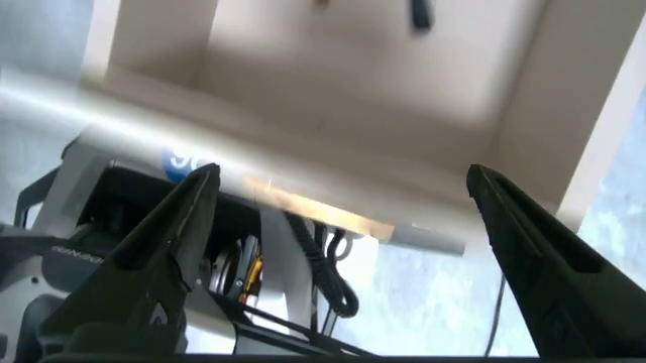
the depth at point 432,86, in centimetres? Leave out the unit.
34.9
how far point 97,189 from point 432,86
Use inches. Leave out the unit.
21.7
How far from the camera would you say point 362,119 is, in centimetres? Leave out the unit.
36.0
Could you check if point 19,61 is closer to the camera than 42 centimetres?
No
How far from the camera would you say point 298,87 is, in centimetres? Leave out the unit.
36.0
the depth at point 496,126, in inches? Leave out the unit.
13.6
